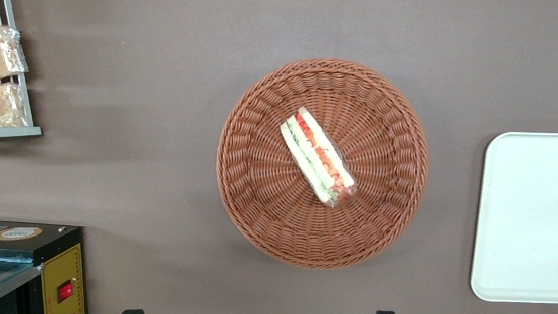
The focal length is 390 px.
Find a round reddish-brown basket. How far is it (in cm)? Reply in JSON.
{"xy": [259, 197], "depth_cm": 59.7}
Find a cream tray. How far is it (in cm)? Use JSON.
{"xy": [551, 216], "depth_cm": 59.1}
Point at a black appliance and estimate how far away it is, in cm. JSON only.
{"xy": [18, 288], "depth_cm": 51.6}
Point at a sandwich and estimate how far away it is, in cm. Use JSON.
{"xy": [318, 158], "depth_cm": 49.7}
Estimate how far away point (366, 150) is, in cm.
57.4
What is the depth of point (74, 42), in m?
0.581
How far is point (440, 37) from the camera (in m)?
0.553
